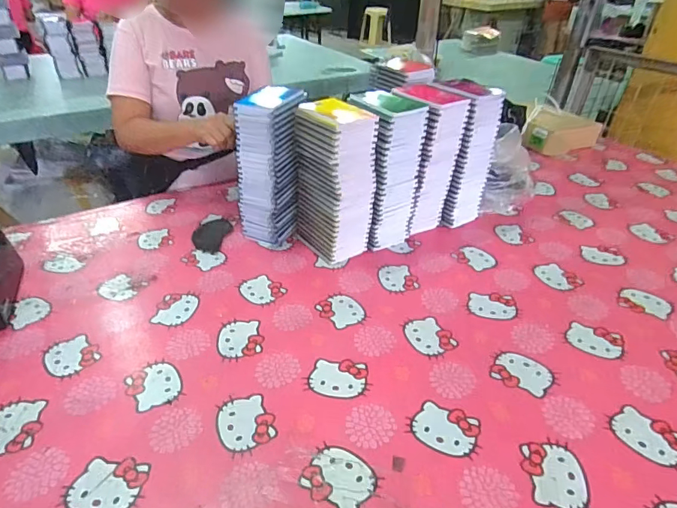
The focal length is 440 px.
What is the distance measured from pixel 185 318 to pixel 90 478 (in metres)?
0.280

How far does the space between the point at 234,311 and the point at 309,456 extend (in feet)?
0.967

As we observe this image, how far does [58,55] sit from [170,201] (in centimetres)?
150.9

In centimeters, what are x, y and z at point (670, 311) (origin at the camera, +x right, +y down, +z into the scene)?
(57.4, 10.0, 80.6)

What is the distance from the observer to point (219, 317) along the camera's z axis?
2.443ft

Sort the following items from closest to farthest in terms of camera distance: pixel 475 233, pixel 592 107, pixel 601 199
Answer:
pixel 475 233
pixel 601 199
pixel 592 107

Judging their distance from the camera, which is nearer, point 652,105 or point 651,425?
point 651,425

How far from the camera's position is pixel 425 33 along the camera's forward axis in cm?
135.8

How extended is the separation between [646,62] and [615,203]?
752 millimetres

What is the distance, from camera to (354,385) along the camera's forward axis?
0.643m

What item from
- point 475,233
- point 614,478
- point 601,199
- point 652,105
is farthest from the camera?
point 652,105

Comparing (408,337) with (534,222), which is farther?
(534,222)

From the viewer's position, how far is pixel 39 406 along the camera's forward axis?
58.8 centimetres

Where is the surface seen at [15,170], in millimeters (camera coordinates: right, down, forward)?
(-1638, -425, 2138)

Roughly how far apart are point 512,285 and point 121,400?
0.691m

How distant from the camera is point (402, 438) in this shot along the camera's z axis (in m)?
0.577

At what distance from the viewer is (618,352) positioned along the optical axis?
0.720 metres

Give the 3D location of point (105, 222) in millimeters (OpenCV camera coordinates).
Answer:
(-538, -72, 988)

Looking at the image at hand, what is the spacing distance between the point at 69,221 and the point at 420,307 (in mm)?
827

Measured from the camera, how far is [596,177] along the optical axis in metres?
1.291

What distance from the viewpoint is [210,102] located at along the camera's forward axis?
107.5 centimetres

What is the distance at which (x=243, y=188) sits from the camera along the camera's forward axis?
879mm
